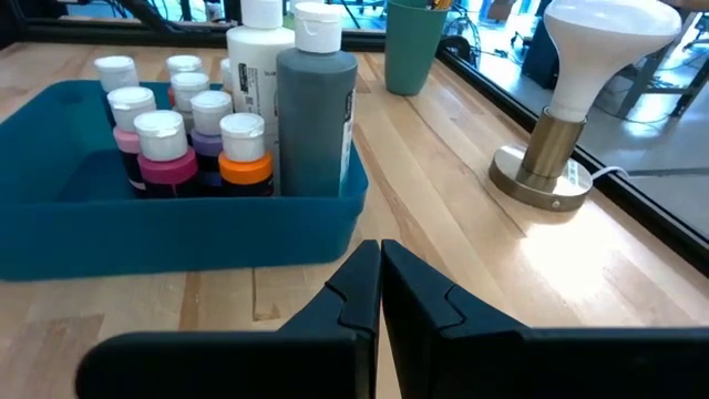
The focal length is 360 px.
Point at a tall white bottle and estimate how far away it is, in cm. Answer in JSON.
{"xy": [259, 39], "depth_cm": 23.3}
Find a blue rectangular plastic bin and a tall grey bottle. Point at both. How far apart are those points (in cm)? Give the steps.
Blue rectangular plastic bin: pixel (80, 231), depth ~ 20.8 cm
Tall grey bottle: pixel (316, 70), depth ~ 20.3 cm
Gap across the image ~ 16.6 cm
Depth gap = 20.8 - 20.3 = 0.5 cm
Total distance = sqrt(gap across the image**2 + depth gap**2) = sqrt(16.6**2 + 0.5**2) = 16.6 cm
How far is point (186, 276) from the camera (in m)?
0.25
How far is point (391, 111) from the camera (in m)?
0.50
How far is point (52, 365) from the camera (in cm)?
19.4
